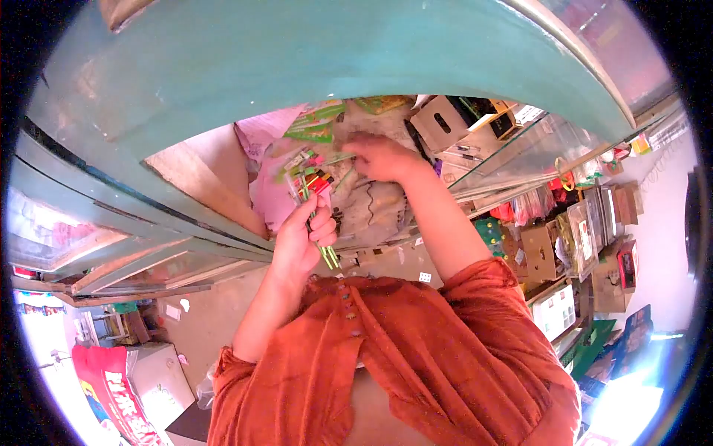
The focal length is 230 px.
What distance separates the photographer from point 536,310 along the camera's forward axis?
0.857m

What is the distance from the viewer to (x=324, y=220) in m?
0.359

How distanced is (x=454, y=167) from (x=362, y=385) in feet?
1.579

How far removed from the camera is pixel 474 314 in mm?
225

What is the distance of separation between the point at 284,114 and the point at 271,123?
0.103ft

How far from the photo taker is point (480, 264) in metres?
0.293

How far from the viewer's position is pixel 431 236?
1.165 feet

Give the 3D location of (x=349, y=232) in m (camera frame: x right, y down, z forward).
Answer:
(-0.012, 0.017, 0.432)

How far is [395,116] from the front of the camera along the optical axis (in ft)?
1.590

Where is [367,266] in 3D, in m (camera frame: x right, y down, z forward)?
(0.062, 0.223, 1.176)

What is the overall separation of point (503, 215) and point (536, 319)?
1.987 feet

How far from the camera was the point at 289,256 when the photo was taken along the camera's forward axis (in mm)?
335

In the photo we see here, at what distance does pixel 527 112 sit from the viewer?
0.437 m

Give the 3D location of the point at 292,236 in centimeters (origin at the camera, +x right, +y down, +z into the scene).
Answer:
(-9.5, 2.0, 33.6)

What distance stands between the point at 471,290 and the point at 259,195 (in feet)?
1.343

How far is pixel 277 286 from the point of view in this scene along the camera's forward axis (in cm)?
32.8
